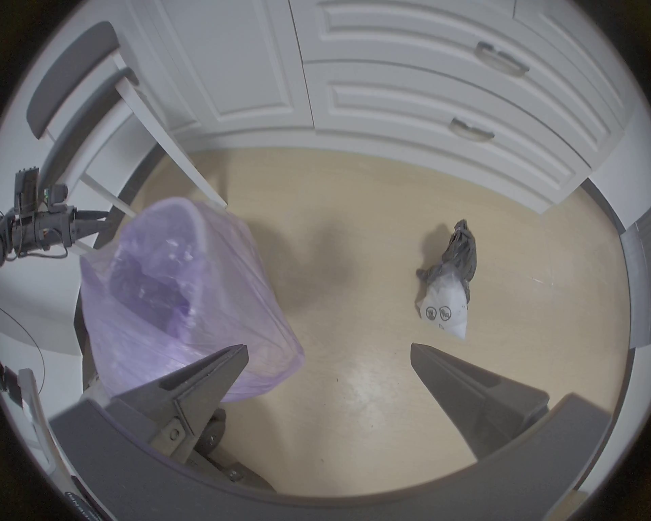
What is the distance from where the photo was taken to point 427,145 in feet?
1.19

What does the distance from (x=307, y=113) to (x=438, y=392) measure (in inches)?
22.44

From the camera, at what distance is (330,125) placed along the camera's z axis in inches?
15.97

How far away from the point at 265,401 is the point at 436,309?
0.37 metres

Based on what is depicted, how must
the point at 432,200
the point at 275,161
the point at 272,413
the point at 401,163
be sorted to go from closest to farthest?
1. the point at 272,413
2. the point at 432,200
3. the point at 401,163
4. the point at 275,161

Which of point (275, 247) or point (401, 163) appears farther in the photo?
point (401, 163)

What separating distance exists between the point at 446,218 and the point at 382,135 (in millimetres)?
268

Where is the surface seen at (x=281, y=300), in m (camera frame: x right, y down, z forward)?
(-0.092, 0.082, 0.360)

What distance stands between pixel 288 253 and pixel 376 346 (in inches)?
10.61

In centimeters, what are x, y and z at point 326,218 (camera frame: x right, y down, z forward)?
(0.3, -10.1, 41.5)

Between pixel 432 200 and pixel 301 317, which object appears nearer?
pixel 301 317

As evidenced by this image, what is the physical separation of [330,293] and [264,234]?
0.711ft

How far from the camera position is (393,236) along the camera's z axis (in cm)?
37.9

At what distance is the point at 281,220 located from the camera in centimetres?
42.9

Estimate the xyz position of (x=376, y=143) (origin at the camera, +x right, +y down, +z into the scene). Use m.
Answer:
(0.144, -0.329, 0.428)

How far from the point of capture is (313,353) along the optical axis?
0.32 metres

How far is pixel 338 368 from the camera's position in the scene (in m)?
0.30

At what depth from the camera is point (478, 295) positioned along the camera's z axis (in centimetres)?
30.8

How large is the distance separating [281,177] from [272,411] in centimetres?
58.7

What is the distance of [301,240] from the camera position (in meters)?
0.40

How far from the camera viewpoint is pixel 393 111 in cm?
31.6

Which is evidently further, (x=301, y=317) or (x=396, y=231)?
(x=396, y=231)

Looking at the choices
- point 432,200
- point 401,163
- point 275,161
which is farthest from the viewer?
point 275,161
